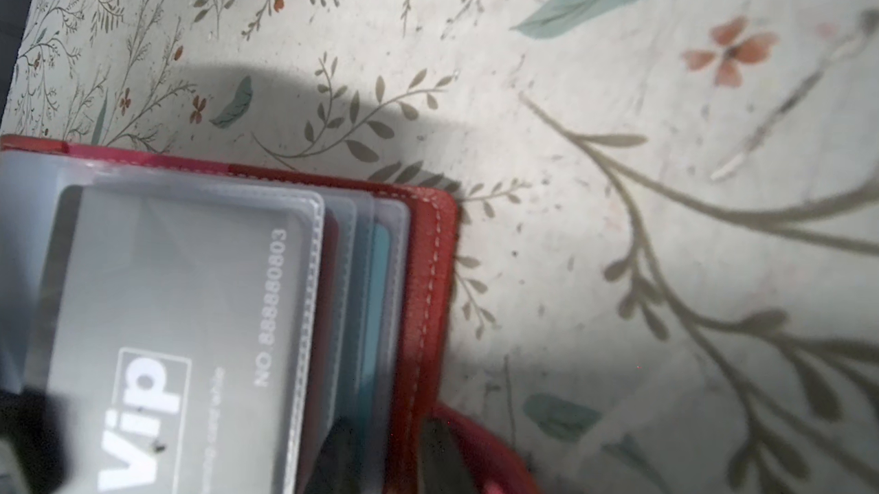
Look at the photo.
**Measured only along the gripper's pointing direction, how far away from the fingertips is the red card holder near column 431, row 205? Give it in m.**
0.025 m.

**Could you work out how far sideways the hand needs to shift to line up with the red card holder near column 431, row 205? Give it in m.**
Right 0.007 m.

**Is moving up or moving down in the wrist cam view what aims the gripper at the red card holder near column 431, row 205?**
Up.

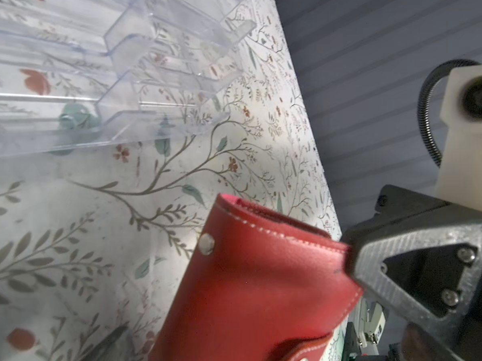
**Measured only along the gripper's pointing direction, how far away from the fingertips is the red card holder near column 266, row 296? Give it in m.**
0.007 m.

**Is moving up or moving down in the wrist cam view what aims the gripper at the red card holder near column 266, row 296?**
Up.

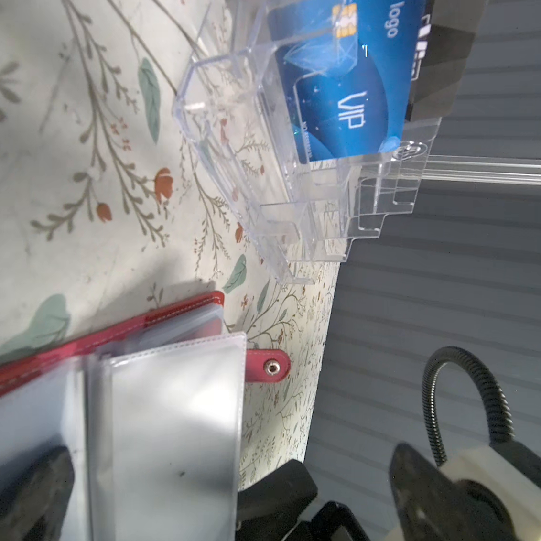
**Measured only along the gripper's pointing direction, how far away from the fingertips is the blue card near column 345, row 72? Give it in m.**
0.097 m.

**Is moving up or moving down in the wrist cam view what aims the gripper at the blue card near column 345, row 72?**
Up.

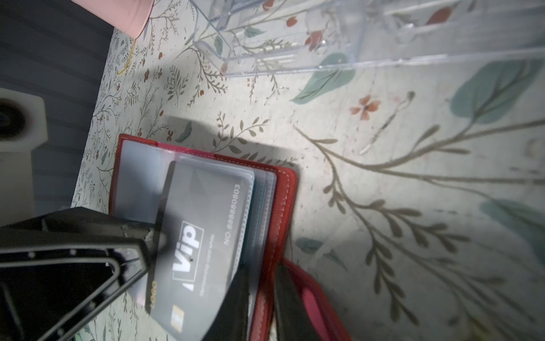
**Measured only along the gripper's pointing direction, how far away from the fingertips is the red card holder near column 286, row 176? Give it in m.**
0.023 m.

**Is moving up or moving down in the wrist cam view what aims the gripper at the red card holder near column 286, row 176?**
Up.

